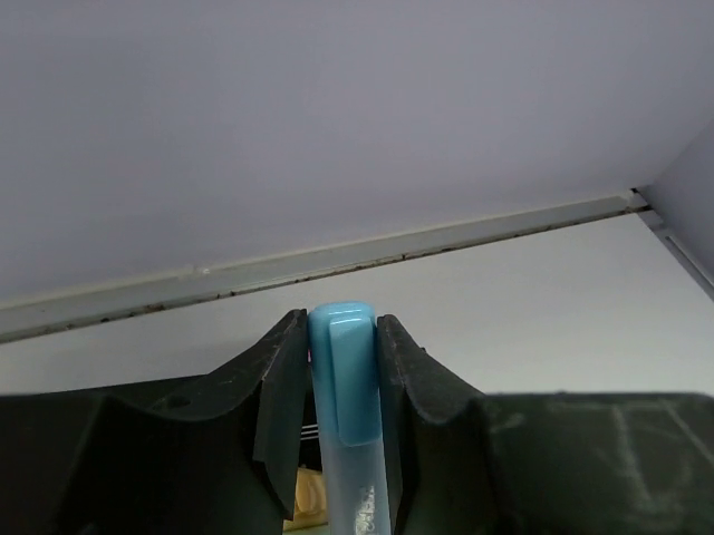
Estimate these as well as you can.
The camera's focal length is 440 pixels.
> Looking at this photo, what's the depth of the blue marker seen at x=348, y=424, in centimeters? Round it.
14 cm
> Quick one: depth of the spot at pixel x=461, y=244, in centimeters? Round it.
45 cm
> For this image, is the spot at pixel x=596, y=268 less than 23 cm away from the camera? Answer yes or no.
no
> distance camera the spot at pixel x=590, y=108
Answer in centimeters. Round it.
40 cm
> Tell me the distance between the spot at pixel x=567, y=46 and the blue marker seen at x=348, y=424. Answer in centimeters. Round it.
33 cm
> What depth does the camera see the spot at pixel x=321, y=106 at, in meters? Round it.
0.30 m
